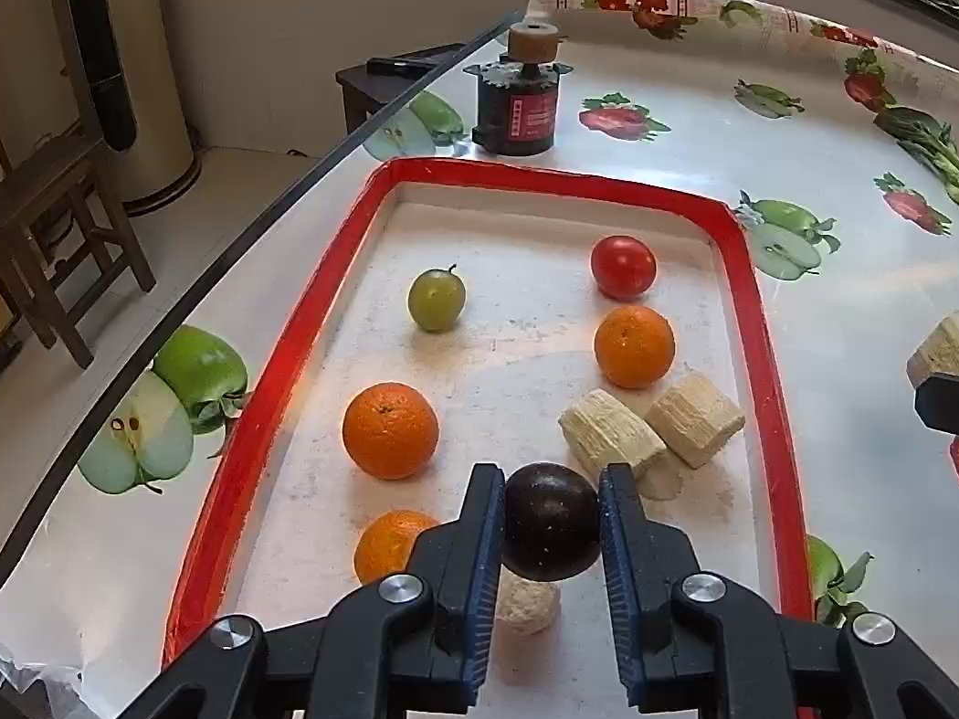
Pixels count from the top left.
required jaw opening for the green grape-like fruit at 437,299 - 27 mm
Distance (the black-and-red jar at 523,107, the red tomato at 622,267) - 160 mm
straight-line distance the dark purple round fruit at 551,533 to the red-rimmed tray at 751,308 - 191 mm
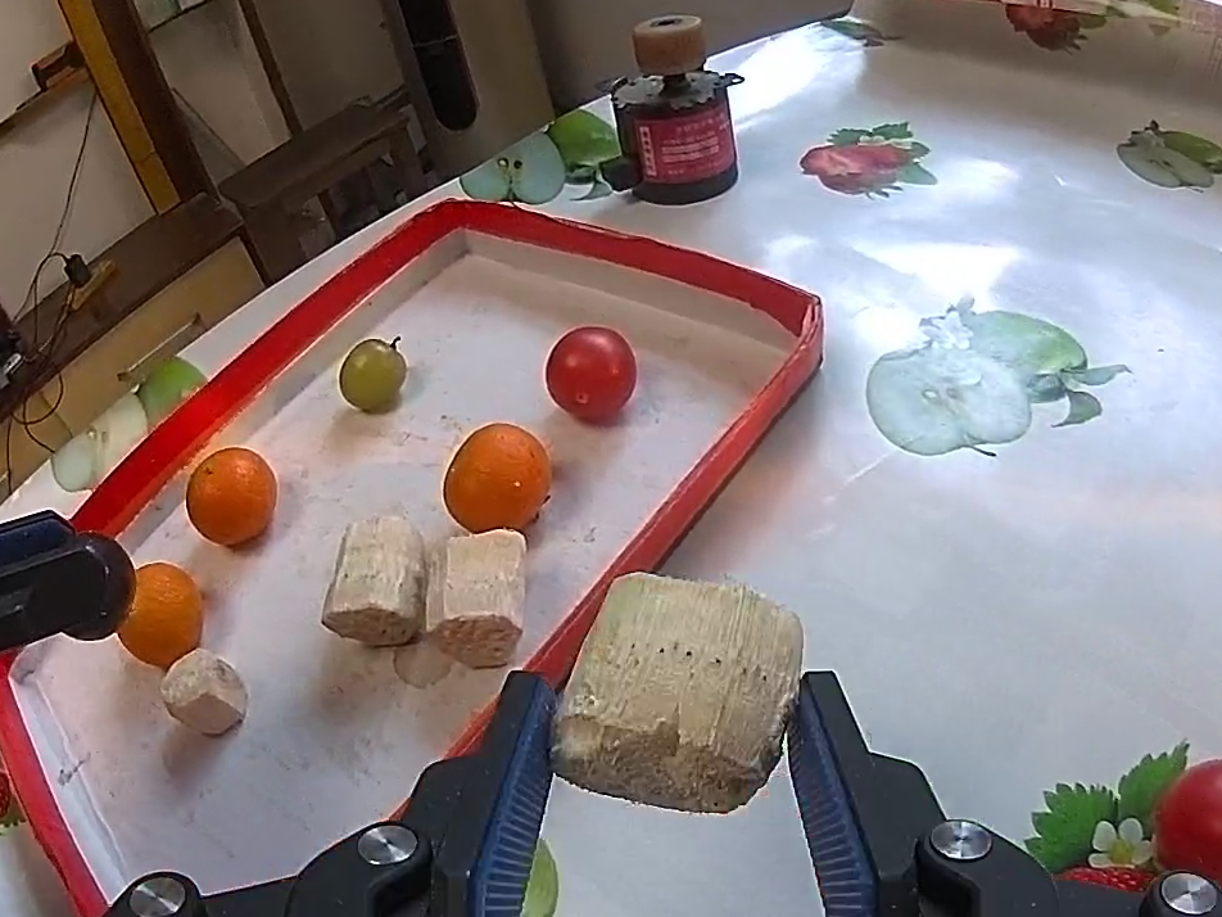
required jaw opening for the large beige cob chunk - 32 mm
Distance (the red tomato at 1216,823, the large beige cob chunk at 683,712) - 133 mm
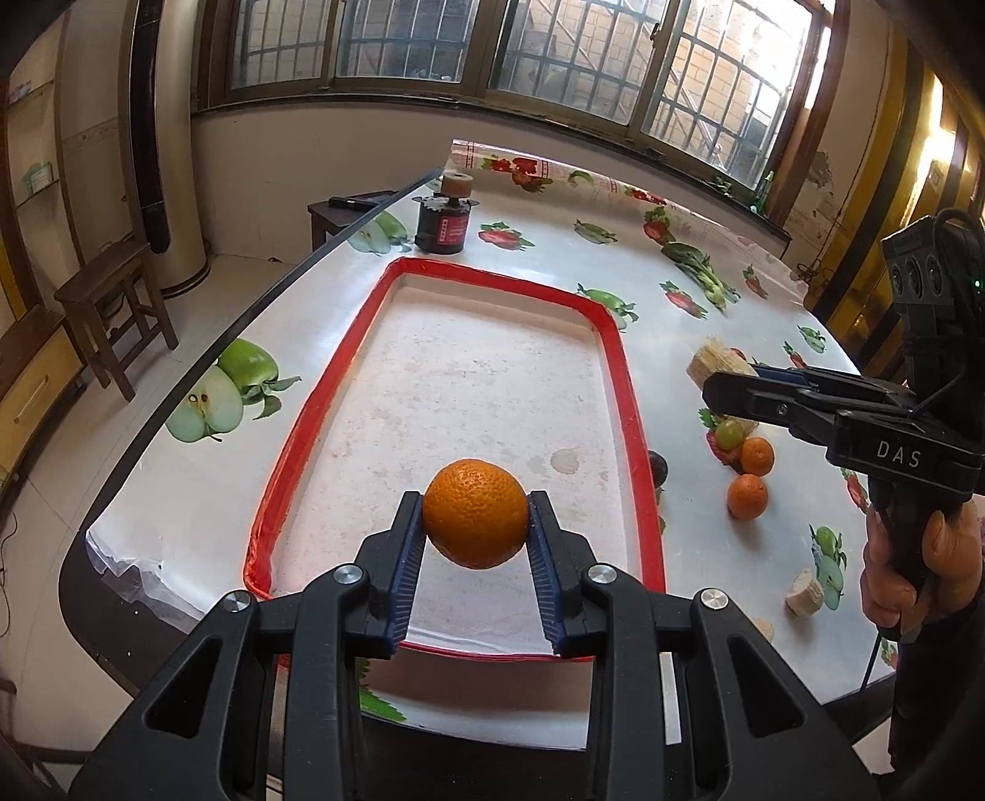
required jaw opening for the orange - 32 mm
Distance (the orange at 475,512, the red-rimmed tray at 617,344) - 249 mm
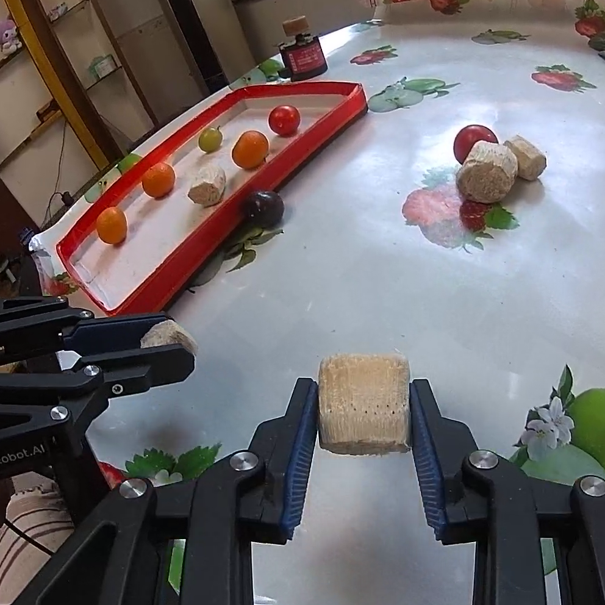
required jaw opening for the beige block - 27 mm
